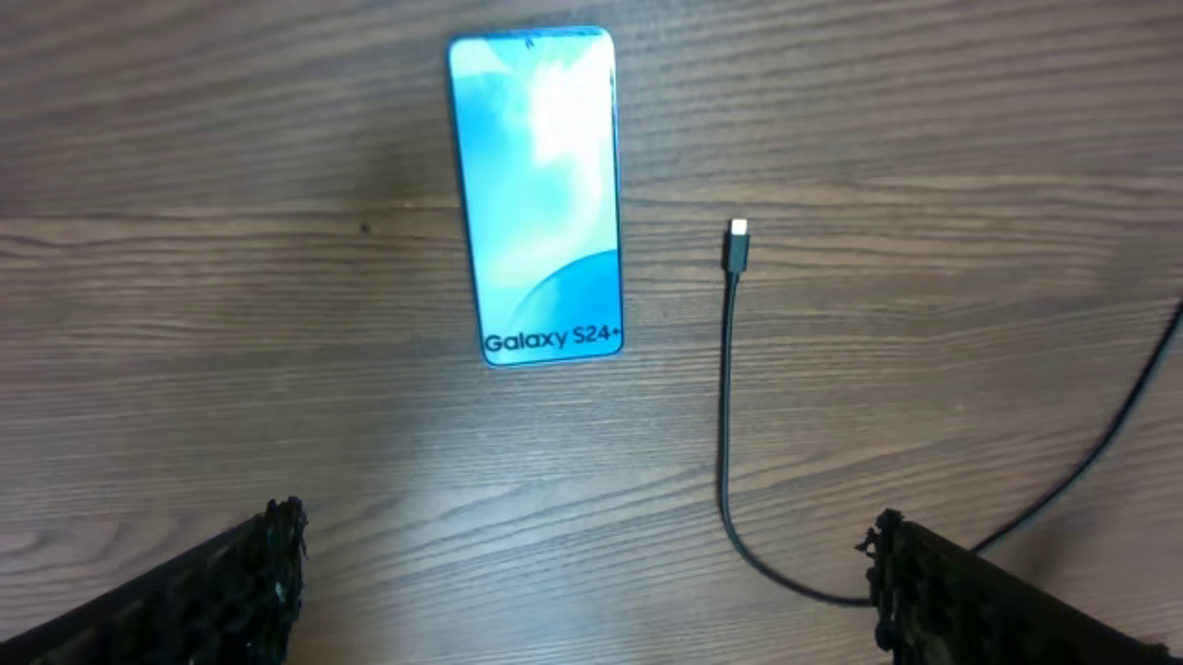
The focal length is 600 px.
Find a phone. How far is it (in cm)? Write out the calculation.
Position in the image: (531, 74)
Opposite edges: (465, 203), (618, 188)
Apparent size = sqrt((618 - 465)^2 + (203 - 188)^2) = 154 px
Real size: about 7.3 cm
Depth = focal length * real size / apparent size = 600 * 7.3 / 154 = 28.4 cm
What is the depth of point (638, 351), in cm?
33.1
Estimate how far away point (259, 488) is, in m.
0.326
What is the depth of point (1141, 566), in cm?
44.4
